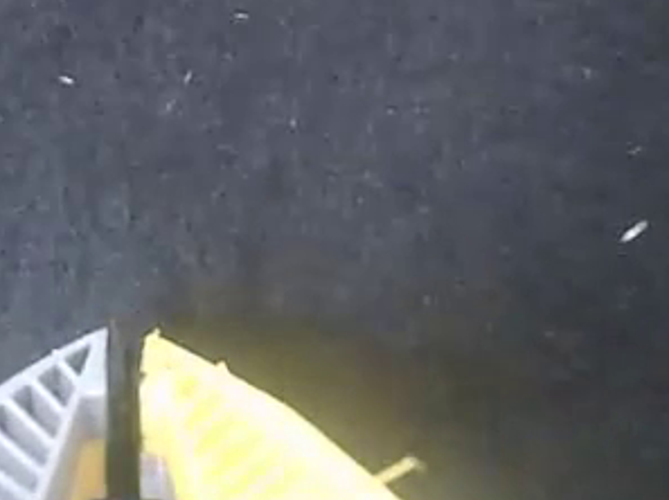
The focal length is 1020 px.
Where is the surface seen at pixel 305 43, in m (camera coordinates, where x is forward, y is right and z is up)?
(0.137, -0.004, 0.028)

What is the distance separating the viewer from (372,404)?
136 mm

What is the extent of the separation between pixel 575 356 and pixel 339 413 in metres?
0.032

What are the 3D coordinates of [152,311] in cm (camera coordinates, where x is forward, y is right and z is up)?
(13.3, -2.4, -0.8)

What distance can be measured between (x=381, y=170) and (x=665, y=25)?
0.139ft

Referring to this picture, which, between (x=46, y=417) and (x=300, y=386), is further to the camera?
(x=300, y=386)

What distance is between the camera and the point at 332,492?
98mm

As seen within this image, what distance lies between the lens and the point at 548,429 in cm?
13.8

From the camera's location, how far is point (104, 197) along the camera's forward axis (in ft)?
0.435

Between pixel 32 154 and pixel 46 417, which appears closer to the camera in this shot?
pixel 46 417

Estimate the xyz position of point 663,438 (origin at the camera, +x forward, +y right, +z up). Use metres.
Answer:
(0.140, 0.042, -0.024)

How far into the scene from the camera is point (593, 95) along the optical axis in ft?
0.458

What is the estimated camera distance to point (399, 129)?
138mm

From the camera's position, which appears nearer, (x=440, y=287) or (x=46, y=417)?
(x=46, y=417)

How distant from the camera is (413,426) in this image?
0.137 m

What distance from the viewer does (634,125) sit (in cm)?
14.0

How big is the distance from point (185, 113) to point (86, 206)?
1.8 centimetres

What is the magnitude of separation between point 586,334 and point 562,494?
0.021 m

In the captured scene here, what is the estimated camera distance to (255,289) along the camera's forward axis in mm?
135

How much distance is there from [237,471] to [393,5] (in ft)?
0.223
